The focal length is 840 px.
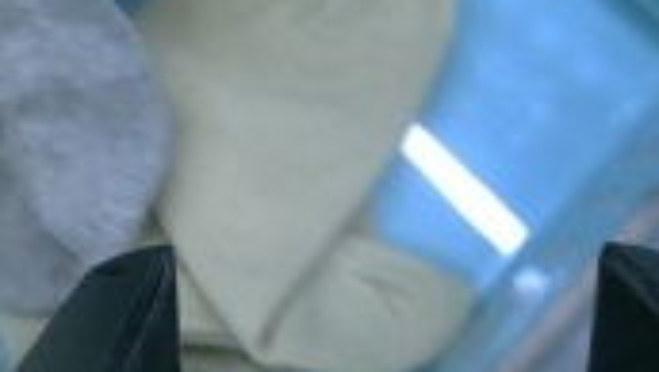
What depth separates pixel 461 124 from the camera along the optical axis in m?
0.225

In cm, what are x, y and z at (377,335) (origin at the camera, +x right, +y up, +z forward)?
(1.2, -3.7, 20.4)

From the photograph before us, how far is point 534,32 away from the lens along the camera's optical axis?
0.228 m

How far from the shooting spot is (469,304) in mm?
210

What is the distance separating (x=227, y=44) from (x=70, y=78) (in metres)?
0.044

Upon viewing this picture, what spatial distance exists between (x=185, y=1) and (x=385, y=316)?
0.100 metres

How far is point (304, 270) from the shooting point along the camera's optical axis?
20.2cm

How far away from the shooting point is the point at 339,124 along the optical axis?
21.7cm

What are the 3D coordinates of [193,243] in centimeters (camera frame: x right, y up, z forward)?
(-3.4, -1.4, 20.6)

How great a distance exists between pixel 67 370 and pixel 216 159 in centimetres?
14.5

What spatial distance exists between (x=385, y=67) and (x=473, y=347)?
0.254 ft

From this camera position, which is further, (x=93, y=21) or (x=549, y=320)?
(x=93, y=21)

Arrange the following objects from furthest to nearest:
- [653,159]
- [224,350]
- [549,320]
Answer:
[224,350] > [653,159] > [549,320]

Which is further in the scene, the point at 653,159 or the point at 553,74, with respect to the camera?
the point at 553,74

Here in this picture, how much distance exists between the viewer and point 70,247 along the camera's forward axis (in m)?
0.202

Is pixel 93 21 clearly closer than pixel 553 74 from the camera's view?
Yes

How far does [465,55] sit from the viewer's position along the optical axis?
0.747 feet

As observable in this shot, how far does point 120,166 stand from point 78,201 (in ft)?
0.046

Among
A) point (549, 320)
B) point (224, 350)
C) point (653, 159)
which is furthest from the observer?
point (224, 350)

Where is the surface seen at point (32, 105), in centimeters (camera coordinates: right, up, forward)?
(-7.4, 2.0, 21.0)

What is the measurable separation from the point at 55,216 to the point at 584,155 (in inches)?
5.41

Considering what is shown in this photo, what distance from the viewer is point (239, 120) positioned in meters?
0.218

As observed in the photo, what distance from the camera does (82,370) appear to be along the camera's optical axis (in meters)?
0.071
